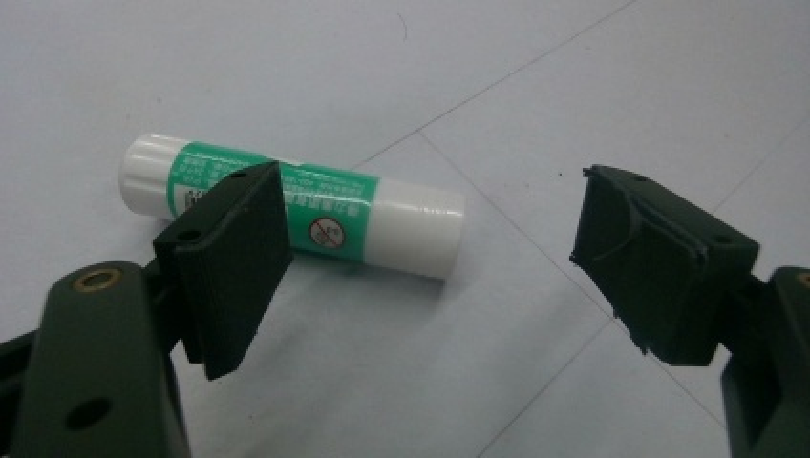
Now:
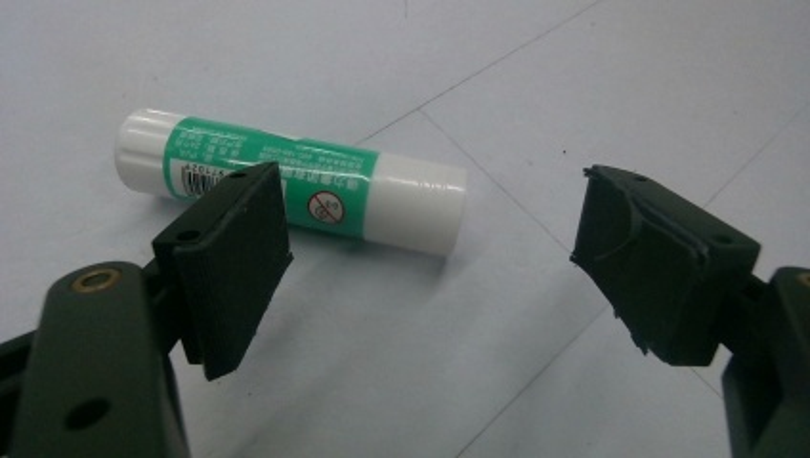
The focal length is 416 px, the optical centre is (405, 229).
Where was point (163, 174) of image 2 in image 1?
[167, 199]
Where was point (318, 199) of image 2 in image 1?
[319, 225]
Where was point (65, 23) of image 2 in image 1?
[72, 46]
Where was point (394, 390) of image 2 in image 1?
[393, 413]
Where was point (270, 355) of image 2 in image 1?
[270, 378]
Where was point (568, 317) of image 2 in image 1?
[564, 340]
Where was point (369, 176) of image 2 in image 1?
[370, 201]
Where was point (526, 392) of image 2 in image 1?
[523, 414]
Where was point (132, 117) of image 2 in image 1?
[137, 142]
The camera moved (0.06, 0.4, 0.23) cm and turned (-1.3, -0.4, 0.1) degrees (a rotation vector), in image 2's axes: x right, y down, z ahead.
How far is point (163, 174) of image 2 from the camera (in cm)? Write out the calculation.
Same point in image 1: (167, 199)
Lens distortion: small
Without the rotation = (167, 199) rotated by (1.3, 0.4, -0.1) degrees = (170, 190)
Parallax in y = 190 − 174 = 16 px
Pixels from centre = 190 − 229 = -39 px
Depth = (focal length × move down − pixels from centre × move ahead) / parallax = (416 × 0.4 − (-39) × 0.23) / 16 = (166.4 − (-8.97)) / 16 = 175.37 / 16 = 11.0 cm
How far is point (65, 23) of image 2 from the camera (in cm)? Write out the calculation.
Same point in image 1: (72, 46)
Lens distortion: small
Without the rotation = (72, 46) rotated by (1.3, 0.4, -0.1) degrees = (73, 36)
Parallax in y = 36 − 23 = 13 px
Pixels from centre = 36 − 229 = -193 px
Depth = (focal length × move down − pixels from centre × move ahead) / parallax = (416 × 0.4 − (-193) × 0.23) / 13 = (166.4 − (-44.39)) / 13 = 210.79 / 13 = 16.2 cm
